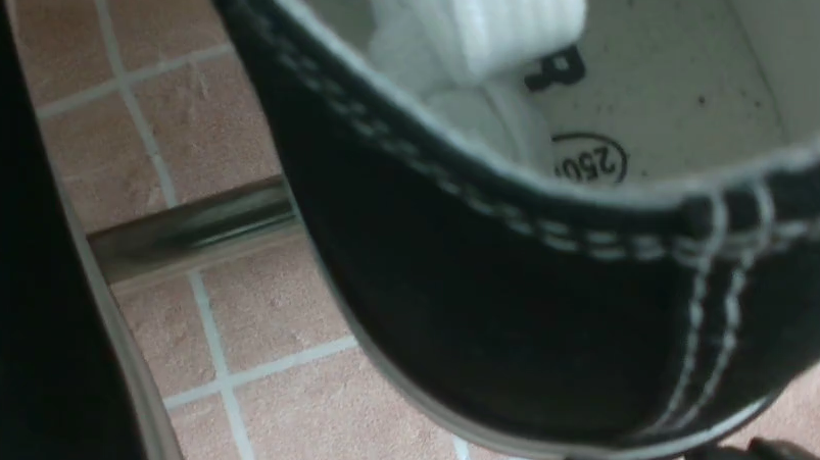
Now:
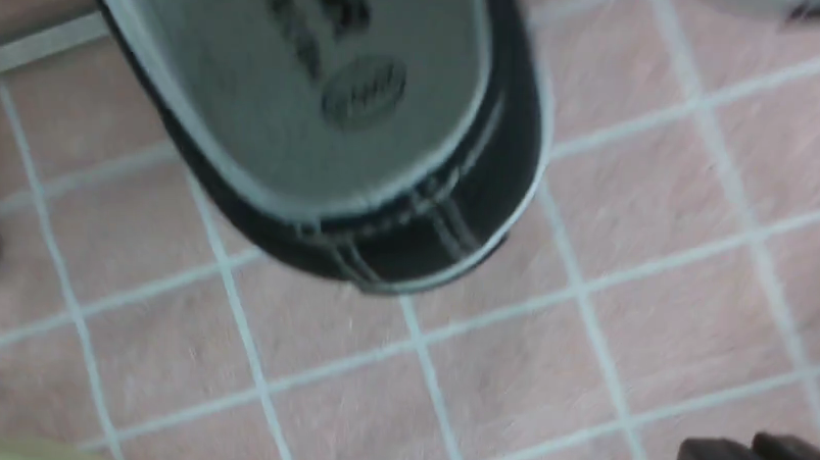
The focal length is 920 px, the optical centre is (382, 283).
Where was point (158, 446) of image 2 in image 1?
out of view
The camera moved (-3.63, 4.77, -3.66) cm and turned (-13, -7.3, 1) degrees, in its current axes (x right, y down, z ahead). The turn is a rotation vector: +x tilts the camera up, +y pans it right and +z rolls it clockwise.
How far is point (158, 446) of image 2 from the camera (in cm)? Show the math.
Same point in image 1: out of view, so can't triangulate
Depth ≈ 27.2 cm
